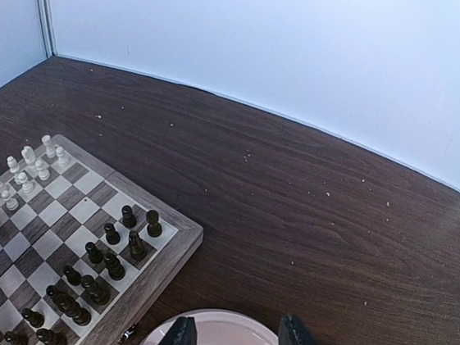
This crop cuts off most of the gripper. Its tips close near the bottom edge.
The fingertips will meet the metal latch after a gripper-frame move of 4.0 inches left, 5.4 inches down and 3.4 inches forward.
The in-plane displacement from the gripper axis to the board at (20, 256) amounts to 9.3 inches left and 3.4 inches down.
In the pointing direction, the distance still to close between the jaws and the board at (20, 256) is 4.7 inches.
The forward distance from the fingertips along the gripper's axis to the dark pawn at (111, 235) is 6.3 inches.
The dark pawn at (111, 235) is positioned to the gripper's left.
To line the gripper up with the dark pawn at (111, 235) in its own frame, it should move 5.1 inches left and 2.9 inches down.
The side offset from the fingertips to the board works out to 9.3 inches left.
